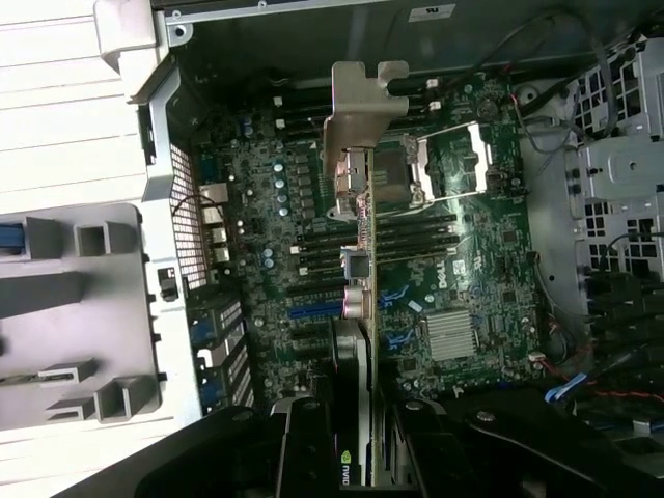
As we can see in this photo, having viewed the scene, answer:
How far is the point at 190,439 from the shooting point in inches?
3.48

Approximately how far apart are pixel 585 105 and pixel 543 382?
0.270 meters

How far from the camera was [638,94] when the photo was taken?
32.9cm

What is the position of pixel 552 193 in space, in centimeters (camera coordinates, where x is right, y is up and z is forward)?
(22.6, 6.2, 41.3)

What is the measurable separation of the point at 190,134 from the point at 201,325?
0.162m

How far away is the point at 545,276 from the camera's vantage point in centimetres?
41.4

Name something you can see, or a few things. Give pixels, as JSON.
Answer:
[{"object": "gpu", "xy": [357, 302]}]

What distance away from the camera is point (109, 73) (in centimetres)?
39.7

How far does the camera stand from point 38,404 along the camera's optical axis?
1.295ft

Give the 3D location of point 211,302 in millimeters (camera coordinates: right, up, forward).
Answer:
(-89, -36, 305)

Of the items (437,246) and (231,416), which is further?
(437,246)

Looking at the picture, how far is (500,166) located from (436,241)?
9.7 cm

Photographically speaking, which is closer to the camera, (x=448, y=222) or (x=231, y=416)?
(x=231, y=416)

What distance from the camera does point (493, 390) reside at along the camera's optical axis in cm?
39.4

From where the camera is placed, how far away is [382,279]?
0.392m

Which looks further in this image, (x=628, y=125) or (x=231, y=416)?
(x=628, y=125)

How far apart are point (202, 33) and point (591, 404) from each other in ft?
1.401

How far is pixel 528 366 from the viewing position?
1.317 feet
